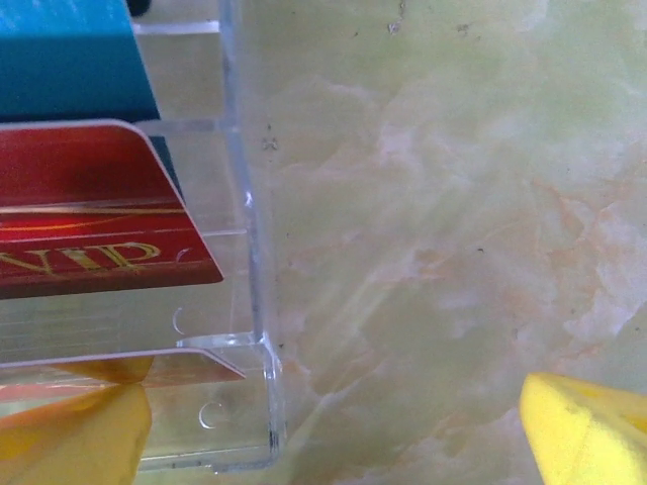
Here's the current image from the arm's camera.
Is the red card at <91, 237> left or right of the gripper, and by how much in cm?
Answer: left: 4.9
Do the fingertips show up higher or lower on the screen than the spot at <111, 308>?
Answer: lower
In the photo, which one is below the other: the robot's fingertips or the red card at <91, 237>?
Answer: the robot's fingertips
